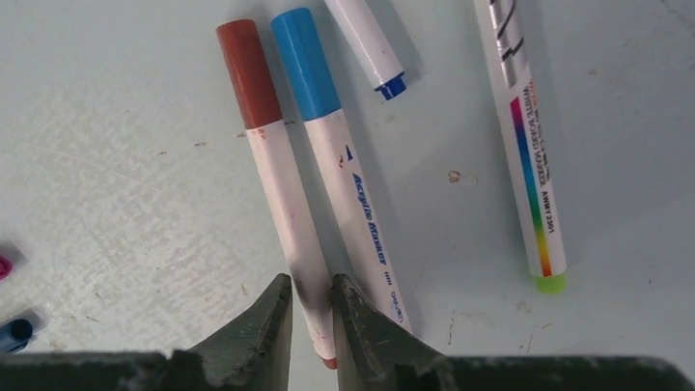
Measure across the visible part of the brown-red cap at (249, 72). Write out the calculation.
Real size: about 1.1 cm
Opposite edges: (231, 78), (267, 67)
Size in the image = sqrt((267 - 231)^2 + (78 - 67)^2) = 38 px
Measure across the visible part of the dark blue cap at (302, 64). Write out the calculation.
Real size: about 1.1 cm
Opposite edges: (287, 69), (324, 57)
Size in the image = sqrt((324 - 287)^2 + (69 - 57)^2) = 39 px
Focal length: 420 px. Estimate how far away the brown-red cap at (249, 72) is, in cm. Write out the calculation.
Depth = focal length * real size / size in the image = 420 * 1.1 / 38 = 12.2 cm
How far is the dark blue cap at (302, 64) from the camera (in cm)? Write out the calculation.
Depth = focal length * real size / size in the image = 420 * 1.1 / 39 = 11.8 cm
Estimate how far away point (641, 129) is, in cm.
12.0
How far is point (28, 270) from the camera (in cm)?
17.5
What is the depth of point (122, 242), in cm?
16.2
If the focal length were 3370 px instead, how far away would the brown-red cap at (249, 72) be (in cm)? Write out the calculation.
Depth = focal length * real size / size in the image = 3370 * 1.1 / 38 = 97.6 cm
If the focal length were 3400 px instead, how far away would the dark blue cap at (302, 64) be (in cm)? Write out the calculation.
Depth = focal length * real size / size in the image = 3400 * 1.1 / 39 = 95.9 cm
